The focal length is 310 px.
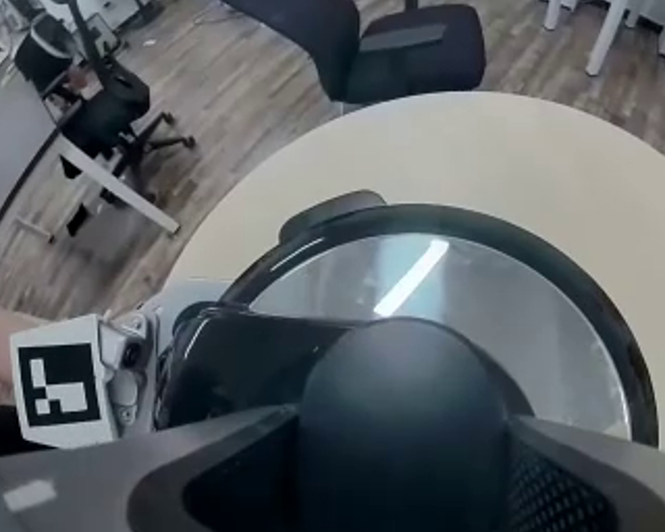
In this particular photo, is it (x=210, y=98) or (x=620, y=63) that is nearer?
(x=620, y=63)

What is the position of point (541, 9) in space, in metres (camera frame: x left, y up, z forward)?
(-1.309, 1.773, 1.454)

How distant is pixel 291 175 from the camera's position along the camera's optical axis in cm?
49.1

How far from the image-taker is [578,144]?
0.38 metres

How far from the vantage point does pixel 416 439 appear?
8.5cm

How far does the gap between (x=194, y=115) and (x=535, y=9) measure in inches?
93.21

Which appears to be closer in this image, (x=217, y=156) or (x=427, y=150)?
(x=427, y=150)

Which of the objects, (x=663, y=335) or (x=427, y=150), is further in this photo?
(x=427, y=150)

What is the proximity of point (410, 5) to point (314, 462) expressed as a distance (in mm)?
1488

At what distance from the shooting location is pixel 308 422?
98 millimetres

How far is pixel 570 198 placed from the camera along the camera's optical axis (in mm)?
359

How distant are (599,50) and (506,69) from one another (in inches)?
20.37

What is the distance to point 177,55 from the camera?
7.726 feet

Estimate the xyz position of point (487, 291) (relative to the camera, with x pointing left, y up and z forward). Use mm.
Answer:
(-72, -12, 135)

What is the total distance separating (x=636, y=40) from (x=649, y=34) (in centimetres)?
21.1

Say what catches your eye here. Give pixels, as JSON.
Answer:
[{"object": "lid", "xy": [570, 318]}]

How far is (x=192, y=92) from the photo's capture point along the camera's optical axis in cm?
202.2

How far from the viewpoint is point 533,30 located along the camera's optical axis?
4.601 feet
